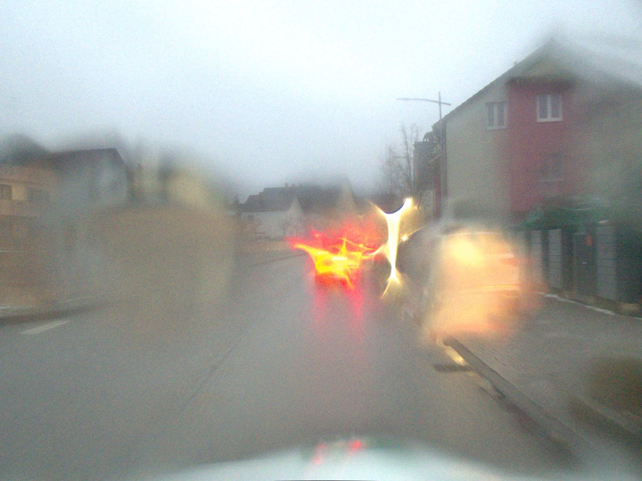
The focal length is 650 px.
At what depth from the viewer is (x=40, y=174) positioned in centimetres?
5509

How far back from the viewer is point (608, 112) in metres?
5.19

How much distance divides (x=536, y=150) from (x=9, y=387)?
28.6 m

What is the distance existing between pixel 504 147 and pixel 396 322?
73.9 ft

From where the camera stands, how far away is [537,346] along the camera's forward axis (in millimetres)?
9125

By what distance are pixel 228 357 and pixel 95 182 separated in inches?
2350

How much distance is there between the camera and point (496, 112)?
33073mm

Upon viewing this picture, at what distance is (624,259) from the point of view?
12.1m

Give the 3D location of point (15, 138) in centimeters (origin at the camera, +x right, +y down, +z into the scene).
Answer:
(-2540, -812, 5393)

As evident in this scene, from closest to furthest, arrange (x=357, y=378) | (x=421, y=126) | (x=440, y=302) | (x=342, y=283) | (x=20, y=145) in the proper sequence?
(x=357, y=378) → (x=440, y=302) → (x=342, y=283) → (x=421, y=126) → (x=20, y=145)

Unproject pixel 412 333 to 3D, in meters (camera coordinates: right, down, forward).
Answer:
(1.52, 1.48, 10.75)

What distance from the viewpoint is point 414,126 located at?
2514cm

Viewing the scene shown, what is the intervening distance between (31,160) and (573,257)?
5172 cm

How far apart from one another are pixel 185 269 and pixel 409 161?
9374 millimetres

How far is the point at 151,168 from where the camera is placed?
59.8ft

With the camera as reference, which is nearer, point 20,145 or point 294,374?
point 294,374

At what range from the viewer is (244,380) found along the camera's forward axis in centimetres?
708

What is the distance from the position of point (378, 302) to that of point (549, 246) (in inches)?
178

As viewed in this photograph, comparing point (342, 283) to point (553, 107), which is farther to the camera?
point (553, 107)

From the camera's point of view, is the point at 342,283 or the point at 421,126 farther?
the point at 421,126

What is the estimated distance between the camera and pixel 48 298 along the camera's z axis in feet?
42.3

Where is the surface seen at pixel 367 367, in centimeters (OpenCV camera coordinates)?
(57, 148, 788)

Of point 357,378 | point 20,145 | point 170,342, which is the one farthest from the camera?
point 20,145
